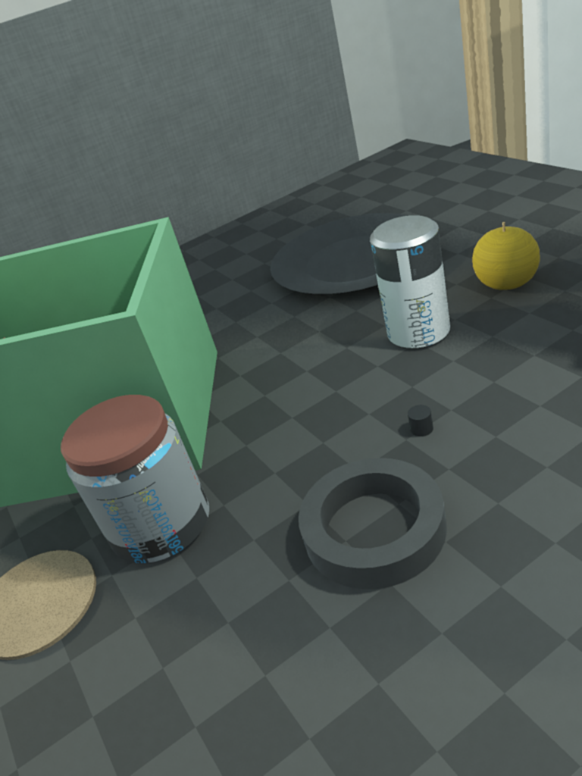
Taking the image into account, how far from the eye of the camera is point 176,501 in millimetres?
534

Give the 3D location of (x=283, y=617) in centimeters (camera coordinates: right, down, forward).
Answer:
(-0.6, 16.3, 48.7)

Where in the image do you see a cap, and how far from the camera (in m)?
(420, 420), 0.592 m

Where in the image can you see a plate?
(330, 256)

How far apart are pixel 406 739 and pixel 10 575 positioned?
35.7 centimetres

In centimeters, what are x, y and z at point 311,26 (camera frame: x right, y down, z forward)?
(3.8, -66.0, 124.9)

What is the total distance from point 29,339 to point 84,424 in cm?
8.6

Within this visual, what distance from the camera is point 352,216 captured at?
1021 mm

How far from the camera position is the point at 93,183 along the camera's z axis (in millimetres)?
1154

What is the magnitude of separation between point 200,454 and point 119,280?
0.222 meters

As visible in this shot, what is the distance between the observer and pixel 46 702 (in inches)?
18.79

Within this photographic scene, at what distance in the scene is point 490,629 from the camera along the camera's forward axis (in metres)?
0.442

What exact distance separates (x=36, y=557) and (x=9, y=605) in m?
0.049

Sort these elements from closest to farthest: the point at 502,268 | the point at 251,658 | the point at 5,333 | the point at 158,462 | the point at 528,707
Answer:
the point at 528,707
the point at 251,658
the point at 158,462
the point at 502,268
the point at 5,333

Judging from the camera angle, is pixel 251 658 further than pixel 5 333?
No

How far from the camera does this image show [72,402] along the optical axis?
0.590 m

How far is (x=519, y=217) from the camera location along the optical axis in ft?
2.925

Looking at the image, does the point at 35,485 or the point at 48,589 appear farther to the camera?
the point at 35,485

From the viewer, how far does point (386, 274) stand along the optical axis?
0.666 meters
